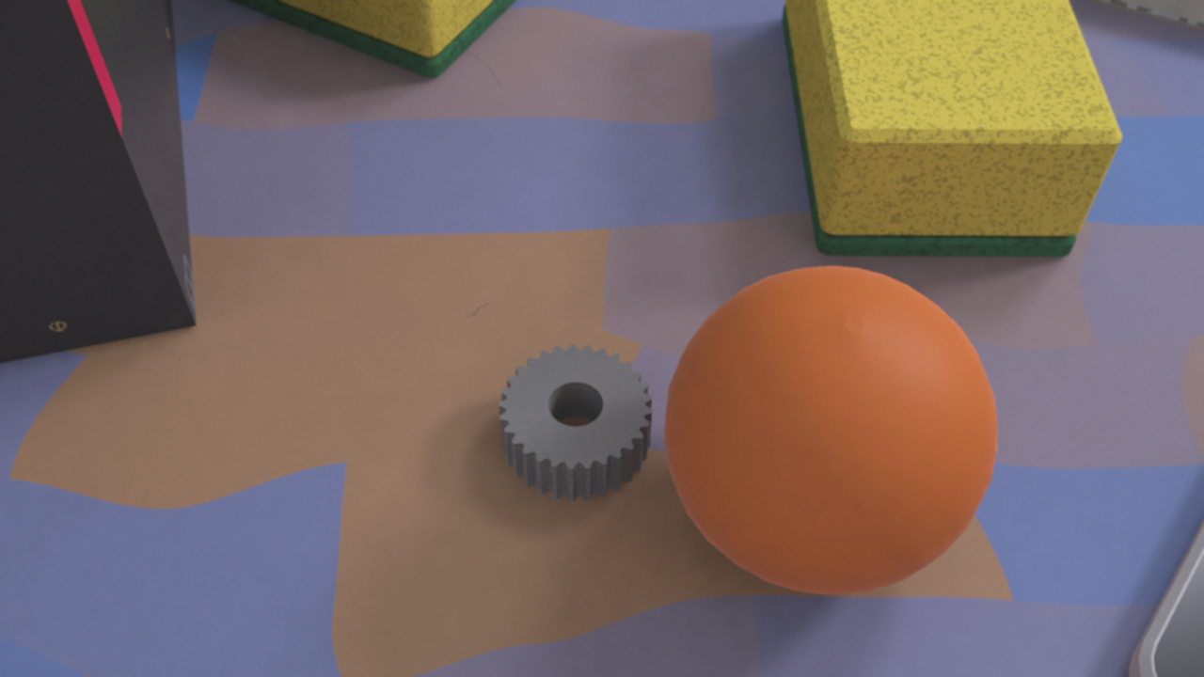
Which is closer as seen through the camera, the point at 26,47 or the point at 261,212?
the point at 26,47

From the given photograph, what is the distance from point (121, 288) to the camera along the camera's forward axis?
24.7 cm

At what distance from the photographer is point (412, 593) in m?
0.22

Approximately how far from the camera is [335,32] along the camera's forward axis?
0.32m

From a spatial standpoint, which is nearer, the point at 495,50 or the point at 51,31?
the point at 51,31

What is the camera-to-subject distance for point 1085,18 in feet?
1.09

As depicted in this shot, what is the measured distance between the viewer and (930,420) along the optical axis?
0.19m

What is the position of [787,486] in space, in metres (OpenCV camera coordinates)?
(0.029, 0.023, 0.187)

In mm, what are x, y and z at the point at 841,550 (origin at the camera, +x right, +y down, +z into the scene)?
(37, 33, 190)

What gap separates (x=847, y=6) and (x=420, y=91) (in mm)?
109

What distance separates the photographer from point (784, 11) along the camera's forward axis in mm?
325

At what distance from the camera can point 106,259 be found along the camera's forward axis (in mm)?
241

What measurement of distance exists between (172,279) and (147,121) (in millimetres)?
33

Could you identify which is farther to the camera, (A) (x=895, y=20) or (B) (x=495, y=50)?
(B) (x=495, y=50)

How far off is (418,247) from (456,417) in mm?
49

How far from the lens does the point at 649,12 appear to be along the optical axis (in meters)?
0.33

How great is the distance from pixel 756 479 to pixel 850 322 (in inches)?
1.12
